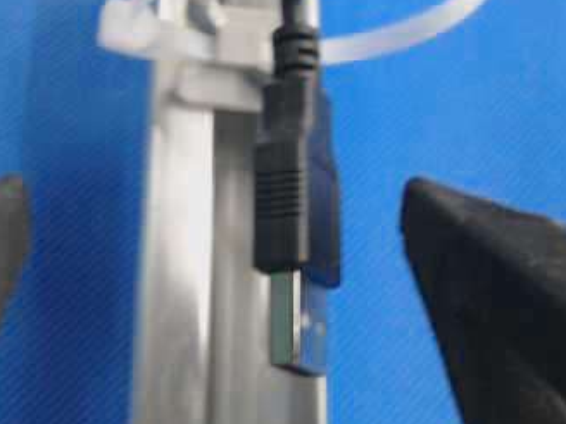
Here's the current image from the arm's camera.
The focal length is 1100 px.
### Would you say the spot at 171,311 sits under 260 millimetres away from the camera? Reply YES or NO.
YES

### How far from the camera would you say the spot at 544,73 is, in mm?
approx. 235 millimetres

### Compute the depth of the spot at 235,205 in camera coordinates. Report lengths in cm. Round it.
approx. 19 centimetres

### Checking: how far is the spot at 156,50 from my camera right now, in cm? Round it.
approx. 18 centimetres

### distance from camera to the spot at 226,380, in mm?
approx. 173 millimetres

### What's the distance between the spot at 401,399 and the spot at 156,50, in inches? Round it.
approx. 3 inches

